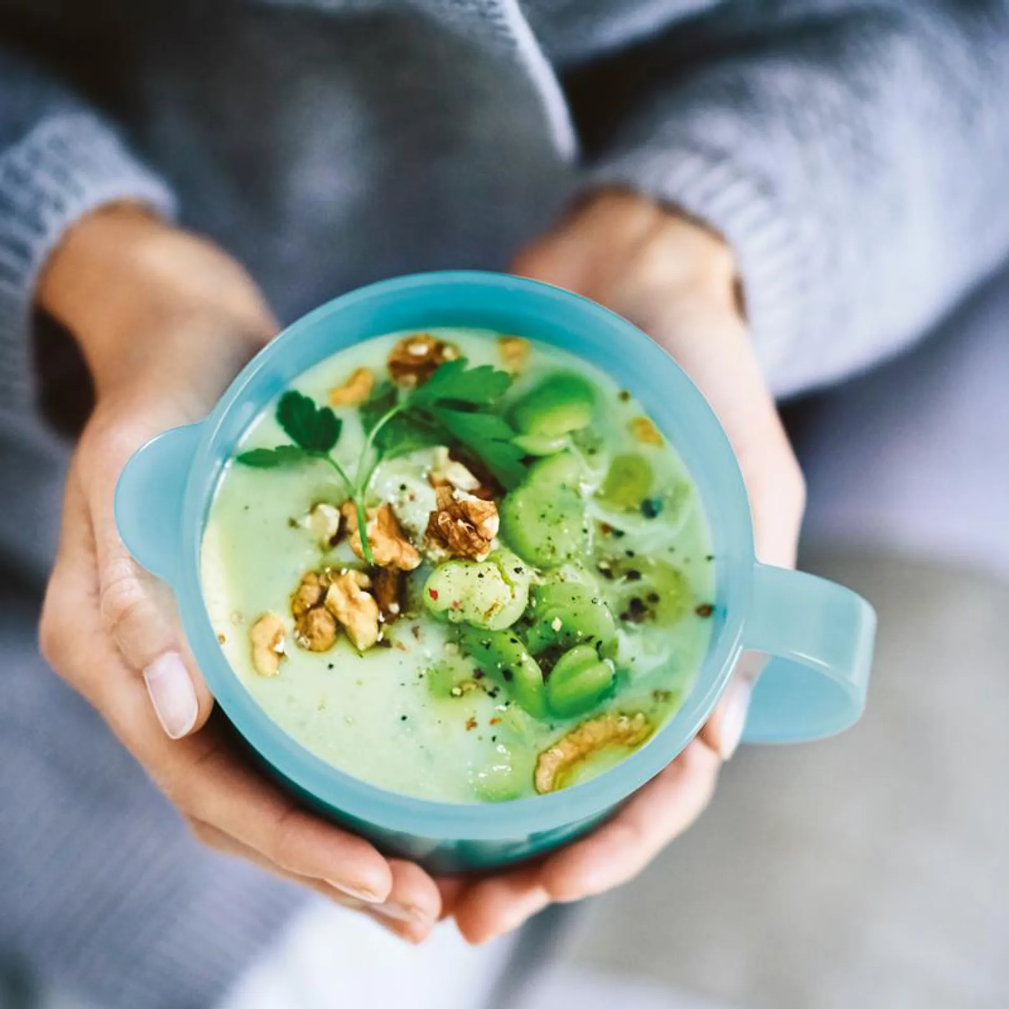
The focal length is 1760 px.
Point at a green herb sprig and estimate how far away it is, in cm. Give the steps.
Location: (403, 429)
Edge pixels: (237, 457), (500, 415)
Size in the image = sqrt((500 - 237)**2 + (457 - 415)**2) = 266 px
Real size ~ 6.3 cm
Distance from the camera = focal length * real size / size in the image = 1760 * 6.3 / 266 = 41.7 cm
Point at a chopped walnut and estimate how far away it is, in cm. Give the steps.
Location: (588, 745)
Edge pixels: (533, 776), (644, 714)
Size in the image = sqrt((644 - 533)**2 + (776 - 714)**2) = 127 px
Real size ~ 2.8 cm
Distance from the camera = focal length * real size / size in the image = 1760 * 2.8 / 127 = 38.8 cm
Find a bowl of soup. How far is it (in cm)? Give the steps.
Location: (479, 569)
Edge pixels: (128, 466), (861, 684)
Size in the image = sqrt((861 - 128)**2 + (684 - 466)**2) = 765 px
Real size ~ 17.6 cm
Distance from the camera = focal length * real size / size in the image = 1760 * 17.6 / 765 = 40.5 cm
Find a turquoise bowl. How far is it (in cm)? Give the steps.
Location: (744, 593)
Edge pixels: (139, 454), (866, 684)
Size in the image = sqrt((866 - 139)**2 + (684 - 454)**2) = 763 px
Real size ~ 17.4 cm
Distance from the camera = focal length * real size / size in the image = 1760 * 17.4 / 763 = 40.1 cm
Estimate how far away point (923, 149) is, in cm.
56.9
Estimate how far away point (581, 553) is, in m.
0.410
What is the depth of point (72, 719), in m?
0.606
